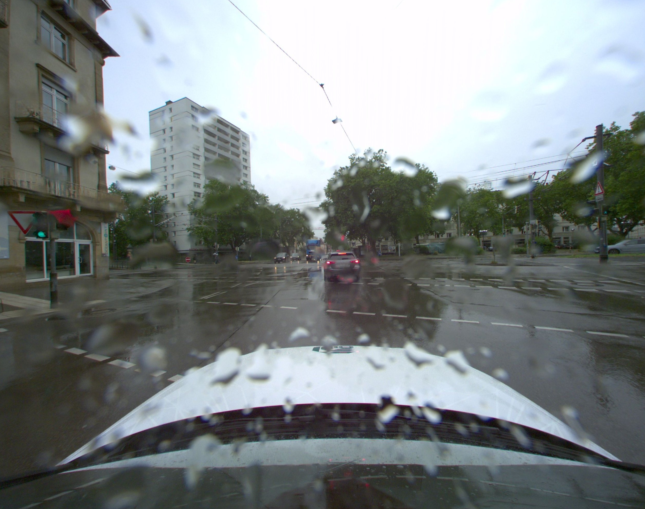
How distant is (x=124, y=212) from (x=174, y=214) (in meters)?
63.6

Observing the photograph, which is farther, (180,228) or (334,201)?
(180,228)

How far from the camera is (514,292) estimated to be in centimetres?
755

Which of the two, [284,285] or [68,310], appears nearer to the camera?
[68,310]

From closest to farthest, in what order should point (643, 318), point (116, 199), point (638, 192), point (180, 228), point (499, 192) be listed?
point (643, 318) < point (116, 199) < point (638, 192) < point (499, 192) < point (180, 228)

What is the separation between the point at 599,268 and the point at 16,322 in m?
21.9

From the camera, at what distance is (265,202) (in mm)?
69759

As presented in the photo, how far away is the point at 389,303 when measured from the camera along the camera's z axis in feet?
22.1

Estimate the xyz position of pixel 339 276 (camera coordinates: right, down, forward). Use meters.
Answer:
(0.78, 0.99, 11.21)

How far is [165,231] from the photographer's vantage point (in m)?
75.0

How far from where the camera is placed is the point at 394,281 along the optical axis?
1103cm

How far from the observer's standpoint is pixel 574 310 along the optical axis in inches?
217

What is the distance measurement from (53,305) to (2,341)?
20.9ft

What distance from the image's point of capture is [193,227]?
58432mm

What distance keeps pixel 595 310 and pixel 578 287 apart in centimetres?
328

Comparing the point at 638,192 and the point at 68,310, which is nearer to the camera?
the point at 68,310

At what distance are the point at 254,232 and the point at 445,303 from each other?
59.4m

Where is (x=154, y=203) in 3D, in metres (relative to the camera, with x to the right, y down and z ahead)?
(-44.34, -13.22, 67.31)

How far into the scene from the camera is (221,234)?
197 ft

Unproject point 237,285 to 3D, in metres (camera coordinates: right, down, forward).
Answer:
(-4.12, 1.49, 12.38)

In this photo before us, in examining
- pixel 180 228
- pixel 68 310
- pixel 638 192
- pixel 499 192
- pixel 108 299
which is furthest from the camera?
pixel 180 228

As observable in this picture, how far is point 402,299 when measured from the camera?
7.31 m

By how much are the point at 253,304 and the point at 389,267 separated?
1312 cm
